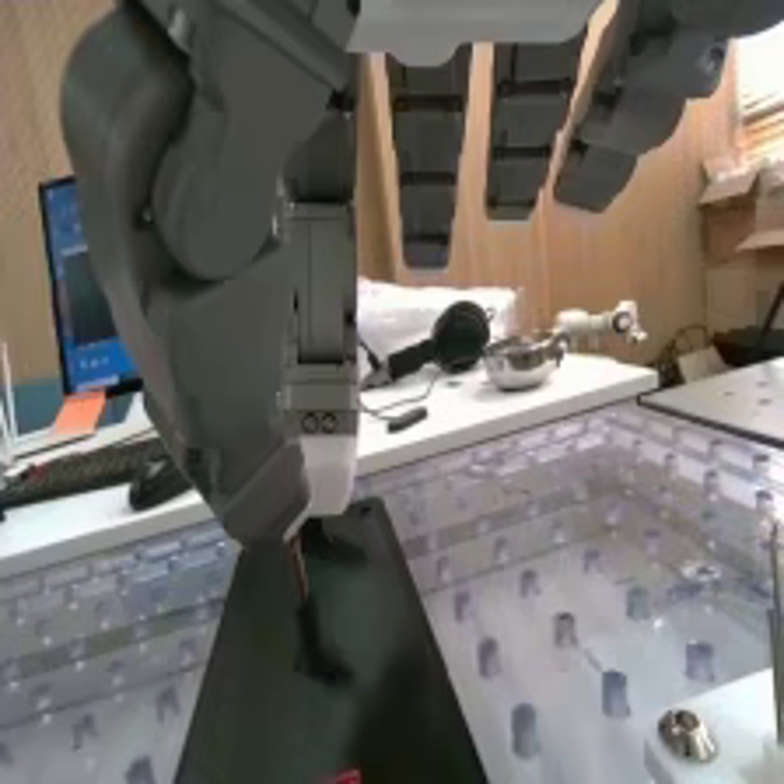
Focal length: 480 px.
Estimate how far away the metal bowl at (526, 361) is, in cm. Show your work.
True size ~ 10.9 cm
Edges: (488, 367), (561, 357)
Size in pixels = sqrt((561 - 488)**2 + (367 - 357)**2) = 74 px
Depth = focal length * true size / size in pixels = 480 * 10.9 / 74 = 70.7 cm
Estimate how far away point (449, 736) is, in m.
0.106
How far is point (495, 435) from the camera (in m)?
0.603
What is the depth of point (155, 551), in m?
0.257
